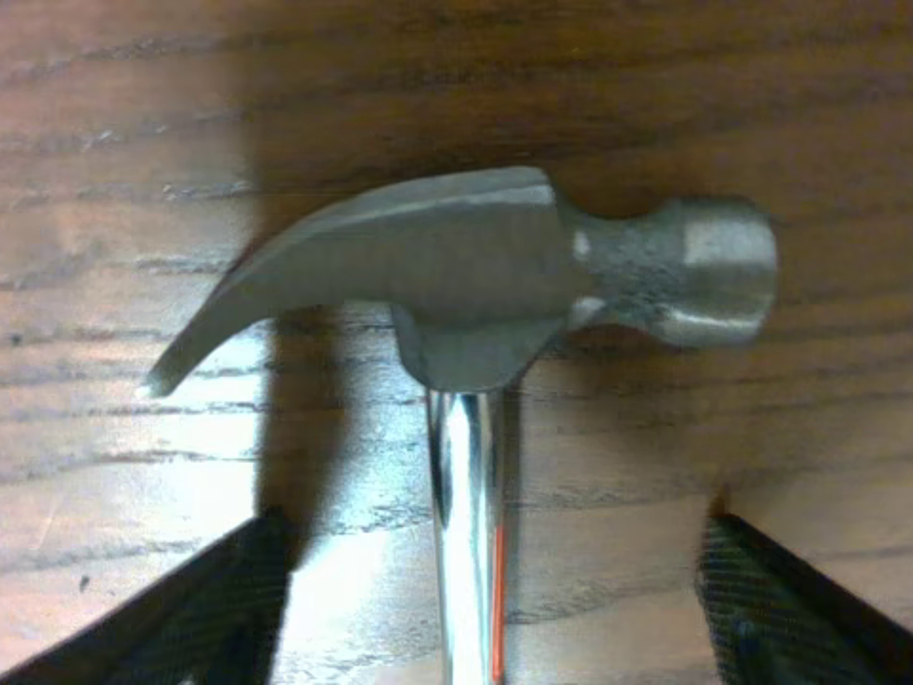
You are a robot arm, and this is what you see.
What lateral and vertical jog brings the TCP onto the line toward the hammer?
1) 0.2 centimetres to the right, 5.2 centimetres up
2) 0.2 centimetres to the right, 5.2 centimetres down
1) 0.2 centimetres to the right, 5.2 centimetres up
So how far away from us is the hammer in this picture?
1) 4.2 centimetres
2) 9.1 centimetres
3) 6.2 centimetres
4) 2.9 centimetres
3) 6.2 centimetres
